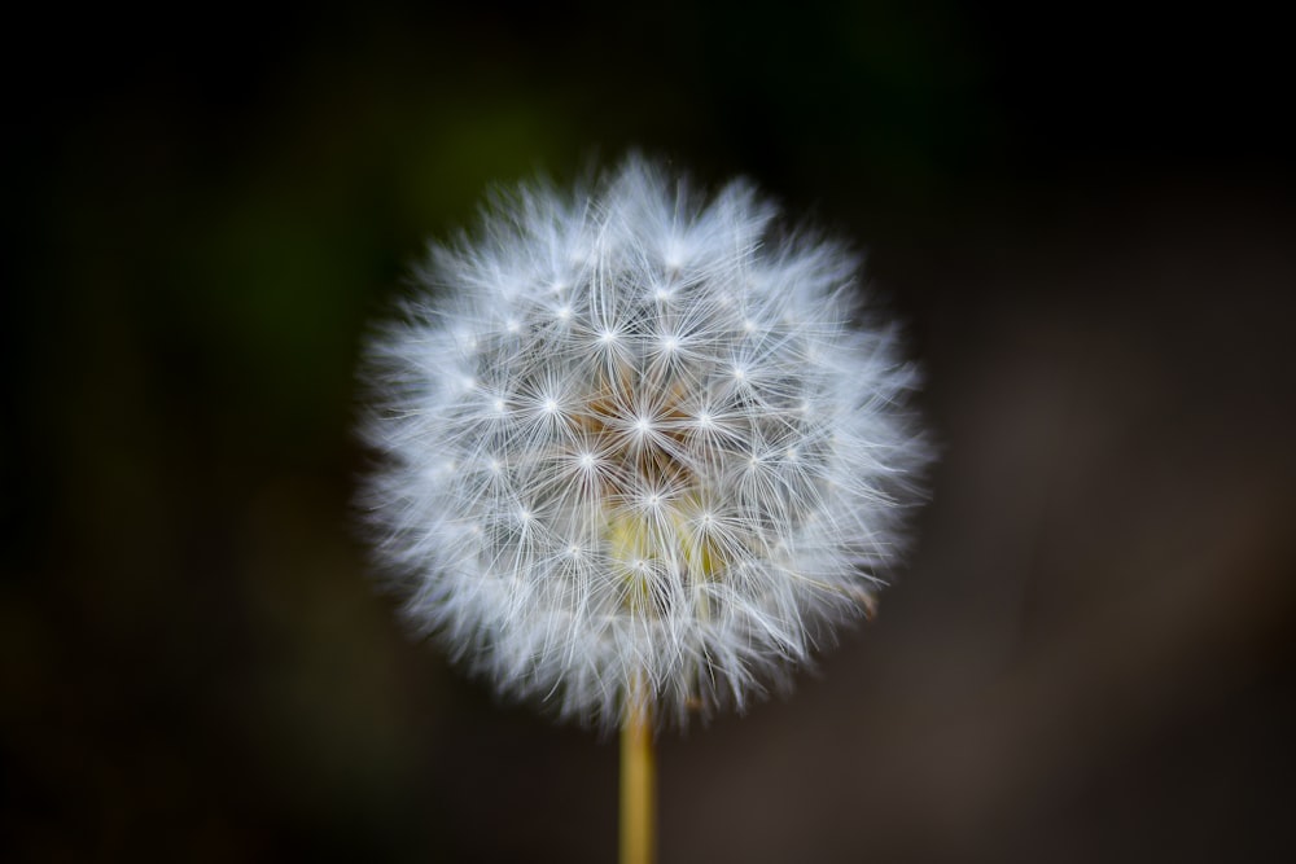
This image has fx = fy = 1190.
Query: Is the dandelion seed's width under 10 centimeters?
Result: Yes.
